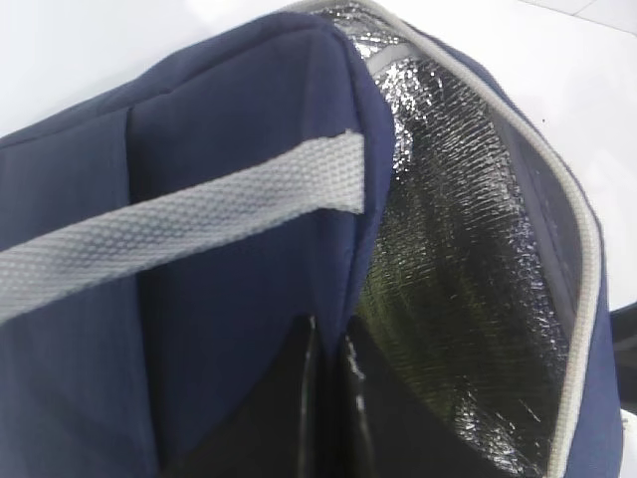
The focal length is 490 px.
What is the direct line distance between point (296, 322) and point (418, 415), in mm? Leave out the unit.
41
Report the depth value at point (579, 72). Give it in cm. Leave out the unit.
66.1
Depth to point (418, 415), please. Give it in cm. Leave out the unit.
7.6
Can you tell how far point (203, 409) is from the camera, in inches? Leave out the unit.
5.3
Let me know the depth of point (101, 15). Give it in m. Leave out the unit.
0.340
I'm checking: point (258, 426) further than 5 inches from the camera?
nope
